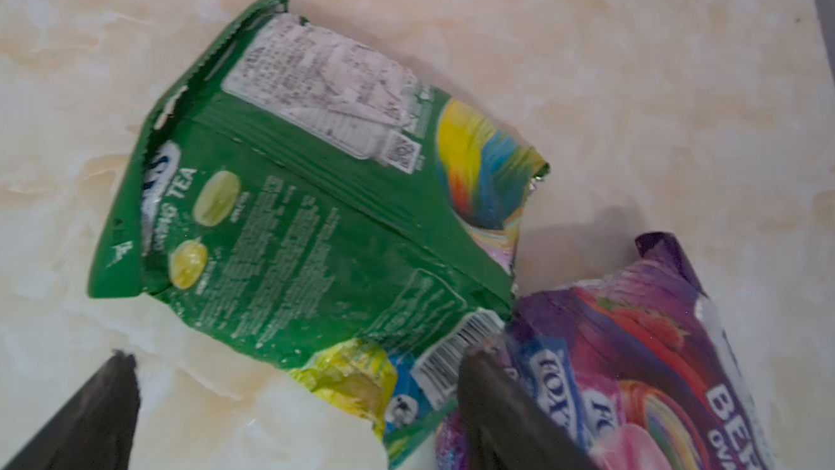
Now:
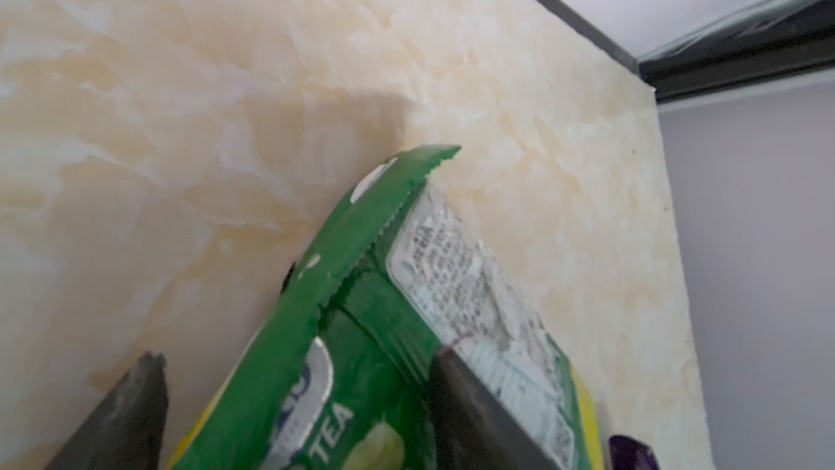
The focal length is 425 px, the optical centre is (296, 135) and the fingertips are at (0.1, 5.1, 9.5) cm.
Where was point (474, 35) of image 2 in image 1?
out of view
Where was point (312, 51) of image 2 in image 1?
out of view
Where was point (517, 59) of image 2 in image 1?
out of view
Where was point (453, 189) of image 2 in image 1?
[411, 21]
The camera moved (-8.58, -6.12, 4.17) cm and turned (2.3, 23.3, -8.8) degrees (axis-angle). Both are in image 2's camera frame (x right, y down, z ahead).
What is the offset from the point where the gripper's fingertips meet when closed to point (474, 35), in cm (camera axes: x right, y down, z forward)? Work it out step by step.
Match in image 1: out of view, so can't triangulate
Depth by eye ≈ 20.1 cm
Right of the camera ≈ 8.5 cm
Down from the camera ≈ -4.4 cm
From the fingertips = (right, down, depth) − fingertips = (8.5, -4.4, 20.1) − (0.1, 5.1, 9.5) = (8.4, -9.5, 10.6) cm
Would closing now pinch that exact spot? no
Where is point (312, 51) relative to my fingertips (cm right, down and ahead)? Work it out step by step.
Match in image 1: out of view, so can't triangulate
Depth by eye ≈ 14.3 cm
Right of the camera ≈ 0.6 cm
Down from the camera ≈ -2.6 cm
From the fingertips = (right, down, depth) − fingertips = (0.6, -2.6, 14.3) − (0.1, 5.1, 9.5) = (0.5, -7.7, 4.8) cm
Would closing now pinch that exact spot? no
